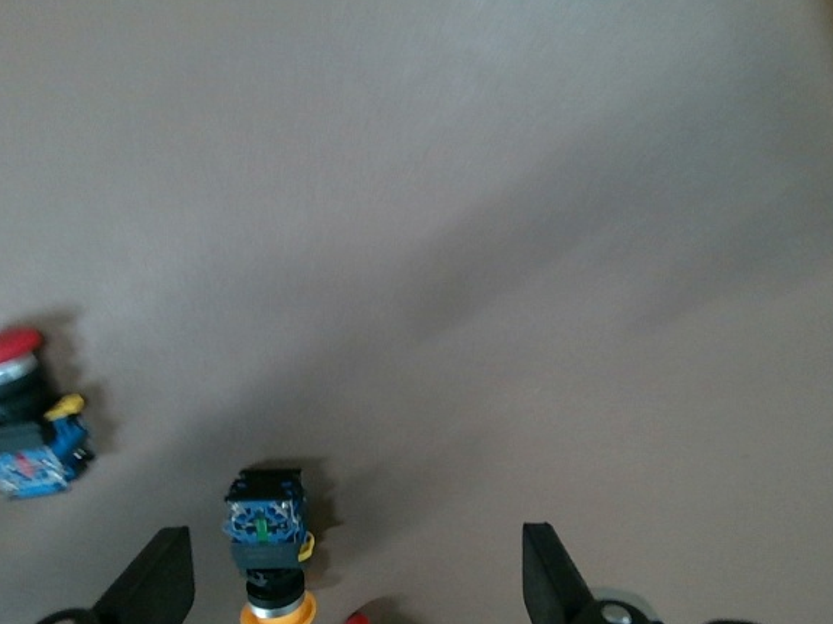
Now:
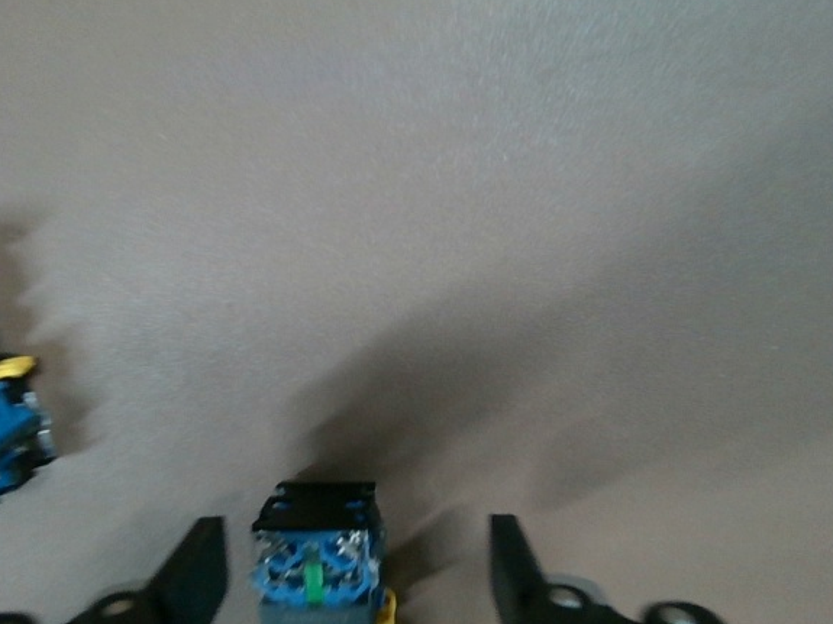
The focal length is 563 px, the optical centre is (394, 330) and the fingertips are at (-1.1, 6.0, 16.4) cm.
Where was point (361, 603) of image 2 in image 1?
[289, 541]
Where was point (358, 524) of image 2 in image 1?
[288, 496]
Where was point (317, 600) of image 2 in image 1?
[264, 540]
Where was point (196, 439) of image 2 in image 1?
[186, 443]
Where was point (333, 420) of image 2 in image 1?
[273, 430]
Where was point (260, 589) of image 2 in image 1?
[230, 534]
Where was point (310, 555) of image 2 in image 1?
[259, 514]
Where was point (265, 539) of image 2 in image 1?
[232, 506]
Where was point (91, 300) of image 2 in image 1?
[116, 361]
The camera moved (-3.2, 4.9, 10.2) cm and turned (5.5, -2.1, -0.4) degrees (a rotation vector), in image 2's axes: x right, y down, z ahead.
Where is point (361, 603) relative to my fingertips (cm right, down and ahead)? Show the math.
In image 1: (289, 541)
Lens distortion: small
Without the rotation = (289, 541) rotated by (-5.5, 2.1, 0.4) degrees = (305, 603)
Parallax in x = 305 − 361 = -56 px
Pixels from centre = 305 − 394 = -89 px
Depth = (focal length × move right − pixels from centre × move ahead) ÷ parallax = (563 × (-3.2) − (-89) × 10.2) ÷ (-56) = (-1801.6 − (-907.8)) ÷ (-56) = -893.8 ÷ (-56) = 16.0 cm
Right of the camera = (x − centre x) × depth ÷ focal length = (361 − 394) × 16.0 ÷ 563 = -0.9 cm
Down from the camera = (y − centre y) × depth ÷ focal length = (603 − 330) × 16.0 ÷ 563 = 7.8 cm
Offset = (right, down, depth) − fingertips = (-0.9, 7.8, 16.0) − (-1.1, 6.0, 16.4) = (0.2, 1.8, -0.4) cm
Between the fingers? maybe
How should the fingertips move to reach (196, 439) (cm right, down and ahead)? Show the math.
In image 1: (186, 443)
Lens distortion: small
Without the rotation = (186, 443) rotated by (-5.5, 2.1, 0.4) degrees = (204, 497)
Parallax in y = 497 − 439 = 58 px
Pixels from centre = 497 − 330 = 167 px
Depth = (focal length × move down − pixels from centre × move ahead) ÷ parallax = (563 × 4.9 − 167 × 10.2) ÷ 58 = (2758.7 − 1703.4) ÷ 58 = 1055.3 ÷ 58 = 18.2 cm
Right of the camera = (x − centre x) × depth ÷ focal length = (196 − 394) × 18.2 ÷ 563 = -6.4 cm
Down from the camera = (y − centre y) × depth ÷ focal length = (439 − 330) × 18.2 ÷ 563 = 3.5 cm
Offset = (right, down, depth) − fingertips = (-6.4, 3.5, 18.2) − (-1.1, 6.0, 16.4) = (-5.3, -2.5, 1.8) cm
Between the fingers? no
